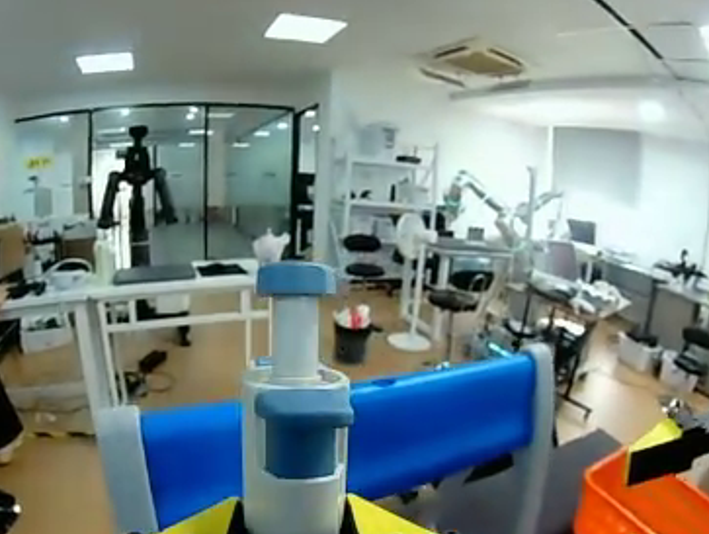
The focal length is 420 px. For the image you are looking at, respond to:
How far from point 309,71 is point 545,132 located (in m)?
3.787

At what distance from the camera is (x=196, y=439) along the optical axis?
17.0 cm

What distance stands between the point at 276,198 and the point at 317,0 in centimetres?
346.0

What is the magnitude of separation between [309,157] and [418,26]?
297.3 cm

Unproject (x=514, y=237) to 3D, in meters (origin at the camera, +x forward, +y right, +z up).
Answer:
(2.712, 1.101, 0.233)

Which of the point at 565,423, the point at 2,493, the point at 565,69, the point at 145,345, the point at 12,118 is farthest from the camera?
the point at 12,118

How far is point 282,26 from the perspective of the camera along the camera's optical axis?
3.184 meters

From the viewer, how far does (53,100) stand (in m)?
4.201

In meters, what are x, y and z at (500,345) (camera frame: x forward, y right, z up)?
(2.712, 1.023, -0.499)

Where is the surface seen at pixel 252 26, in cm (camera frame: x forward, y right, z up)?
(324.2, -80.0, 223.0)

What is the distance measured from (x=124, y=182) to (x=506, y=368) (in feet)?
10.057

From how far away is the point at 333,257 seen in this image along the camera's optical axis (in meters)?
4.904

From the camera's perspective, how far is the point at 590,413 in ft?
7.273

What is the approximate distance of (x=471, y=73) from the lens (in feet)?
13.551

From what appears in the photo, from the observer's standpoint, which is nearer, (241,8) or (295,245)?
(241,8)

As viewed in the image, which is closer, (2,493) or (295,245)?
(2,493)

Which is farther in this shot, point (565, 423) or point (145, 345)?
point (145, 345)

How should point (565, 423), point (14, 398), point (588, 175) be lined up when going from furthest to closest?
point (588, 175) > point (565, 423) > point (14, 398)

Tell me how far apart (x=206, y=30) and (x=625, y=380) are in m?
4.644

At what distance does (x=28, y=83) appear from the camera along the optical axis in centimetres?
352.7

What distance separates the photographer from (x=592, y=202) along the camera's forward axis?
17.280 feet

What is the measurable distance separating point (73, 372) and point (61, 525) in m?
1.408

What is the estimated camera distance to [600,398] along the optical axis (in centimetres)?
244.9
